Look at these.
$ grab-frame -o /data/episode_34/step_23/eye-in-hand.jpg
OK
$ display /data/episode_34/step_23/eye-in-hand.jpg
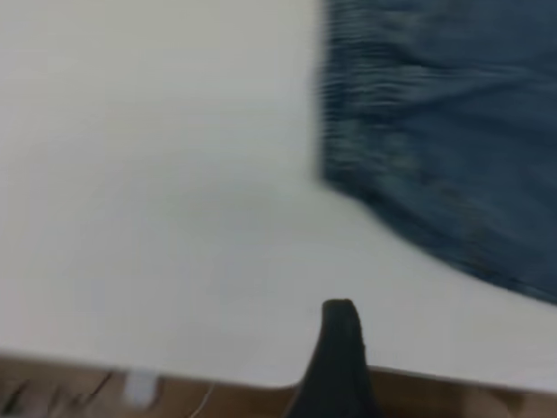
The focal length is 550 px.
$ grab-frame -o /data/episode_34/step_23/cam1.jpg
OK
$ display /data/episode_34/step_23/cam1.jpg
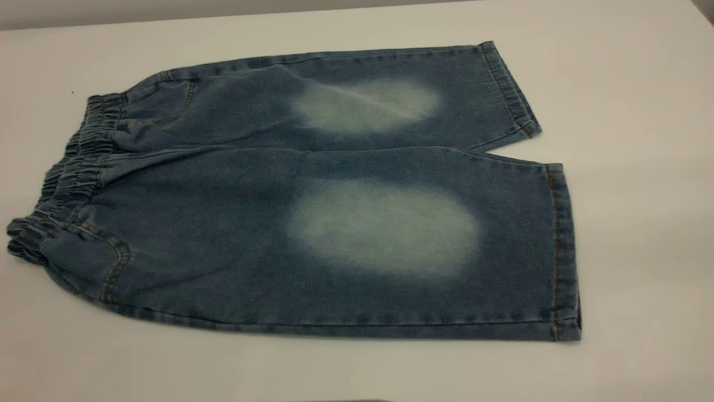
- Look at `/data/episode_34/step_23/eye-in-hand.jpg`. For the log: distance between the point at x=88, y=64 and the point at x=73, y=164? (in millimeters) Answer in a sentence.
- The estimated distance from the point at x=73, y=164 to the point at x=88, y=64 is 87 mm.
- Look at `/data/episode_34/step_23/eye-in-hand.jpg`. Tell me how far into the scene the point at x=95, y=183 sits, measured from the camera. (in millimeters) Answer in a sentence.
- The z-distance from the camera to the point at x=95, y=183 is 423 mm.
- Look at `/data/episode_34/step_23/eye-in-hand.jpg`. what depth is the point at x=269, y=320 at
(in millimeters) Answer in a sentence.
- In camera coordinates, the point at x=269, y=320 has a depth of 387 mm.
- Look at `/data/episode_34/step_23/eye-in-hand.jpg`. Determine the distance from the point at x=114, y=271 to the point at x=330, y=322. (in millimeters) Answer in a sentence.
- The estimated distance from the point at x=330, y=322 to the point at x=114, y=271 is 317 mm.
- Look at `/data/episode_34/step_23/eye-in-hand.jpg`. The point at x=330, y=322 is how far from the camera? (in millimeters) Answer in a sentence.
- The depth of the point at x=330, y=322 is 113 mm.
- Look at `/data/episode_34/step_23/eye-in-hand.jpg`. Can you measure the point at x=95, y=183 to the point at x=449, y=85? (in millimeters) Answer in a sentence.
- The real-world distance between the point at x=95, y=183 and the point at x=449, y=85 is approximately 280 mm.
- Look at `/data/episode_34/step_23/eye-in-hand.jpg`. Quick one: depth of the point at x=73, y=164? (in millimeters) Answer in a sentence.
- The point at x=73, y=164 appears at a camera distance of 429 mm.
